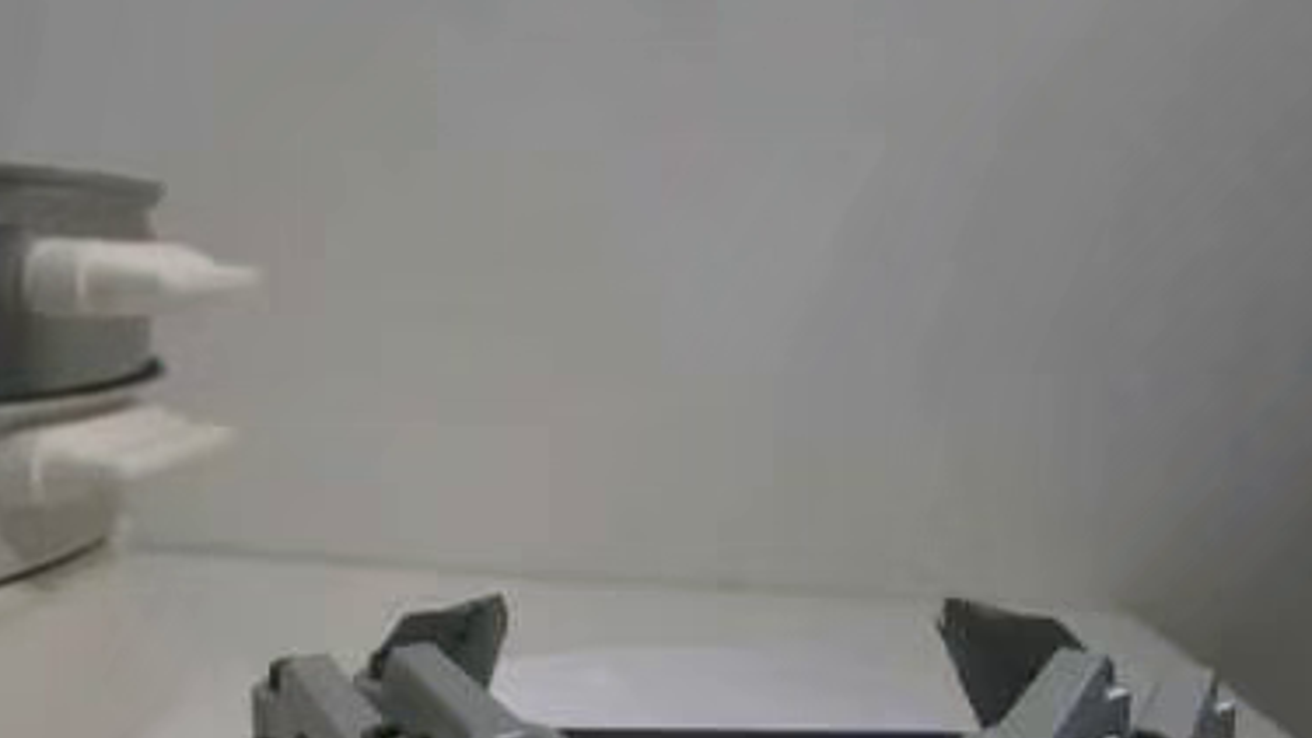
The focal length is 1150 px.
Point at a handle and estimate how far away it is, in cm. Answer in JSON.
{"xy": [89, 278], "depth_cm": 35.3}
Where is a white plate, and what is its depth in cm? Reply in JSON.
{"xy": [610, 687], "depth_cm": 49.1}
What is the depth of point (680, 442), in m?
0.719
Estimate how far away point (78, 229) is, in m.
0.373
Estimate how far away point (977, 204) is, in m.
0.714
